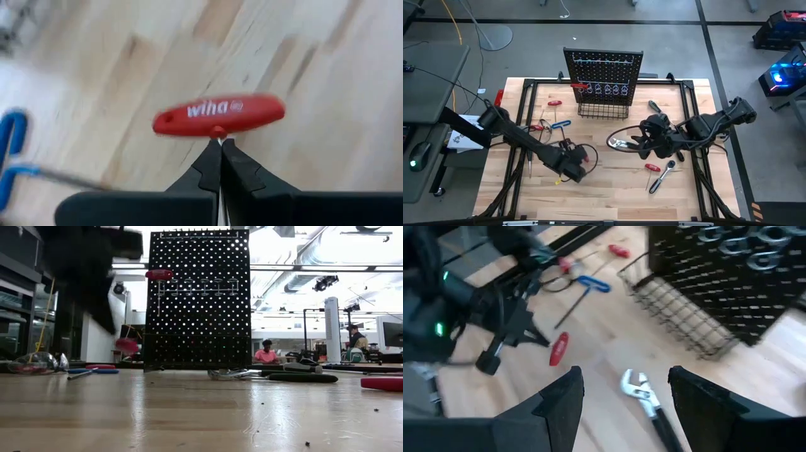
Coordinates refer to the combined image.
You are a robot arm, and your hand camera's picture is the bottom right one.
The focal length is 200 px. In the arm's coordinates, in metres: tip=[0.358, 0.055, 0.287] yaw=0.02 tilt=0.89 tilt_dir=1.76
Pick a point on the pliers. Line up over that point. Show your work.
Pliers: pixel (645, 398)
Spot straight below the gripper: (649, 430)
Error right in the image ≈ -0.001 m
Error up in the image ≈ 0.053 m
Image right, in the arm's axes = (cos(yaw), sin(yaw)) = (cos(0.02), sin(0.02)) = (1.000, 0.020)
Image up, in the arm's axes = (-sin(yaw), cos(yaw)) = (-0.020, 1.000)
Move = error right × image right + error up × image up = -0.001 × (1.000, 0.020) + 0.053 × (-0.020, 1.000) = (-0.002, 0.053) m
New position = tip + move = (0.358, 0.055) + (-0.002, 0.053) = (0.356, 0.108) m
Length of the move = √((-0.002)² + 0.053²) = 0.053 m
Lined up already (within 0.02 m)? 0.053 ≥ 0.02, so no
